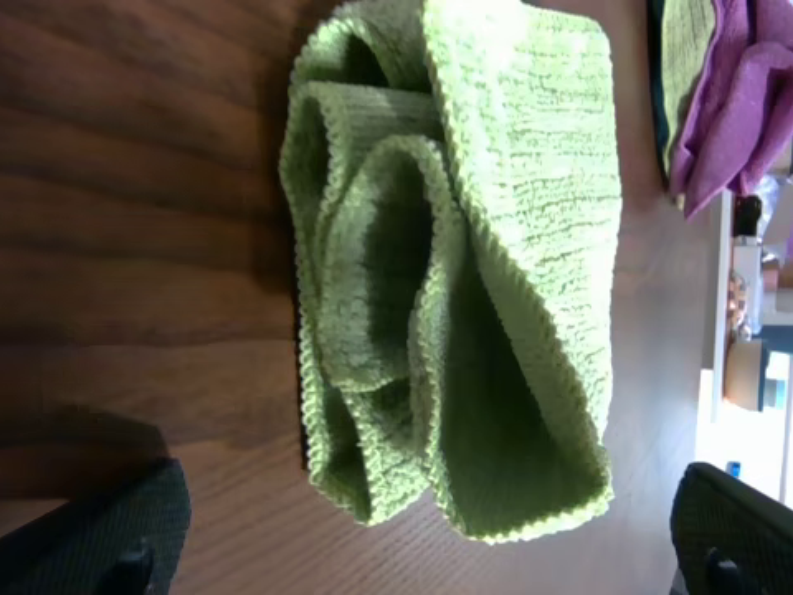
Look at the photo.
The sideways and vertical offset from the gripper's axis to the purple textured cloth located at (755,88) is 24.4 cm right and 3.9 cm up.
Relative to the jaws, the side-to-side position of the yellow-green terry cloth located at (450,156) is 0.6 cm right.
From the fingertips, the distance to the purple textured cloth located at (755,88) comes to 42.8 cm.
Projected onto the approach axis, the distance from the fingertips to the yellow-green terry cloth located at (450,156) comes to 3.0 cm.
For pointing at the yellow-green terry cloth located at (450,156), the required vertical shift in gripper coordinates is up.
